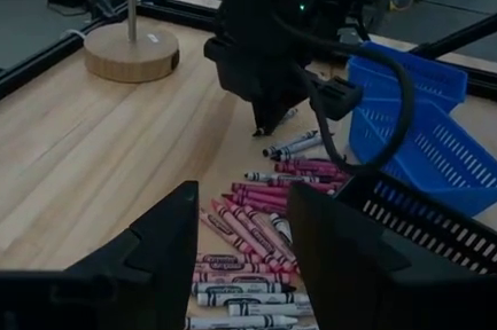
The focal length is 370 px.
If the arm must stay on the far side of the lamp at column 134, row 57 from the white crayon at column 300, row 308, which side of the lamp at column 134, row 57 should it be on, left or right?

Left

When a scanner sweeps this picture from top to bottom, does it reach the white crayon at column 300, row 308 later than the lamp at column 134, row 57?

Yes

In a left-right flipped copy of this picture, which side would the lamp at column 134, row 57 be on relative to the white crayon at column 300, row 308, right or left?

Right

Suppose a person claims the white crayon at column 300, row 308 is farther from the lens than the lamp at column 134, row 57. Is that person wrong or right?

Wrong

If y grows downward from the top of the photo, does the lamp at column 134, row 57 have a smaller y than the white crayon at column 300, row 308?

Yes

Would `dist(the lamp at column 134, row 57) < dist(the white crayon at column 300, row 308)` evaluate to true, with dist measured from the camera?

No

